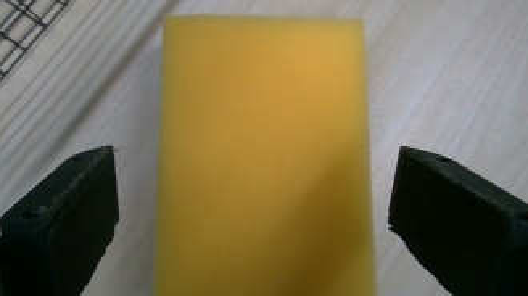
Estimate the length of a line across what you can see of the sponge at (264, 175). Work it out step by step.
True span: about 6.5 cm
Endpoints: (158, 175), (369, 175)
Apparent span = 369 - 158 = 211 px
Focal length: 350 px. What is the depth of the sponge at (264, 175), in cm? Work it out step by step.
Distance from the camera = focal length * true span / apparent span = 350 * 6.5 / 211 = 10.8 cm
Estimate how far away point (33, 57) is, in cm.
14.6
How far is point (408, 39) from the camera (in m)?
0.15
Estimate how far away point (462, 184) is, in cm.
7.4
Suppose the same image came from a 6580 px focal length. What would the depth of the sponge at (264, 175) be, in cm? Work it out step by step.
Distance from the camera = focal length * true span / apparent span = 6580 * 6.5 / 211 = 202.7 cm
